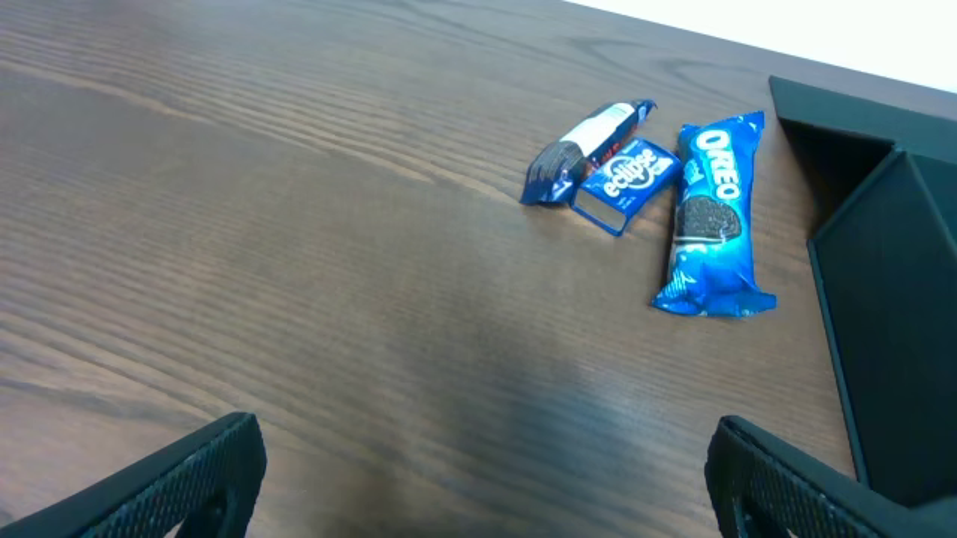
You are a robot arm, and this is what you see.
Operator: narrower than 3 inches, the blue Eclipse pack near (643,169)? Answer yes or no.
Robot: Yes.
